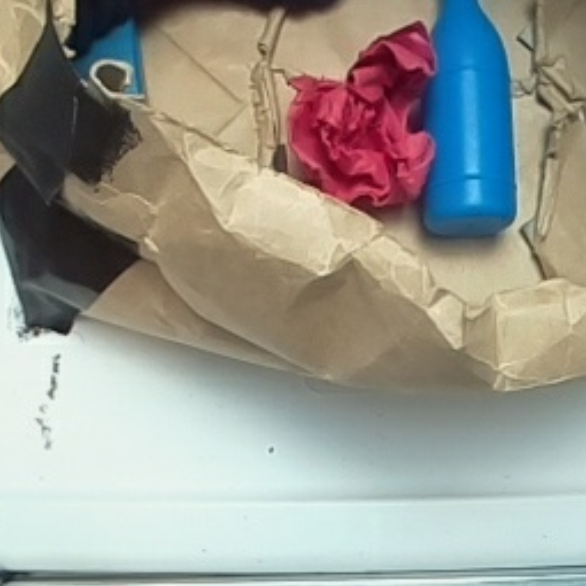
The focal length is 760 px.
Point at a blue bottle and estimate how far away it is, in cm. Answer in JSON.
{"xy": [469, 97], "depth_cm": 26.7}
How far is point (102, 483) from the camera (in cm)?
29.9
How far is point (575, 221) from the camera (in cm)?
28.8
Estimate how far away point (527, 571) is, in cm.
29.1
